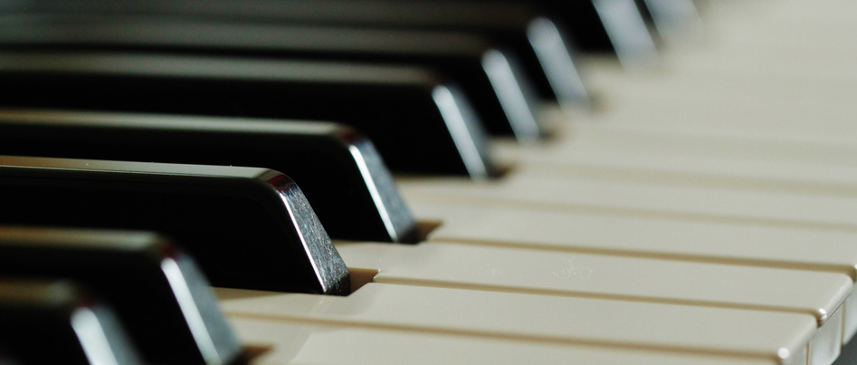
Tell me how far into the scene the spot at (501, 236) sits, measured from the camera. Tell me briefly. Somewhere near 17.2cm.
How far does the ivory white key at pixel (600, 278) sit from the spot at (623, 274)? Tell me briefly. I'd say 0.3cm.
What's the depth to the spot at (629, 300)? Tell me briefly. Depth: 15.2cm.
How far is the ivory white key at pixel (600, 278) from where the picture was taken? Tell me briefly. Around 15.8cm.
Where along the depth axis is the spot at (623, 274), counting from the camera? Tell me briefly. It's roughly 15.9cm from the lens.
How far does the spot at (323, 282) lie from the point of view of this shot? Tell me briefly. About 15.5cm.
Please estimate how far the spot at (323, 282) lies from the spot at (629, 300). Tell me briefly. Just about 3.0cm.
